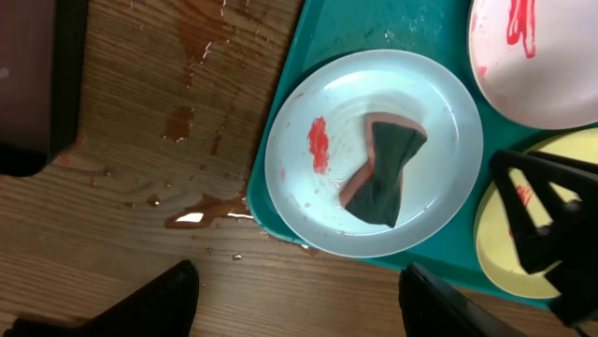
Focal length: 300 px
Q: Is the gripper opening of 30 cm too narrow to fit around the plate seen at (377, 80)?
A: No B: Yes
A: A
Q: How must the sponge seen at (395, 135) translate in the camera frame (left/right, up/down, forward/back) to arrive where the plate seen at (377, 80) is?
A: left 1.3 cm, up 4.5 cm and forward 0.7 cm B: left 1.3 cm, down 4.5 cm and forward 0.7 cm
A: A
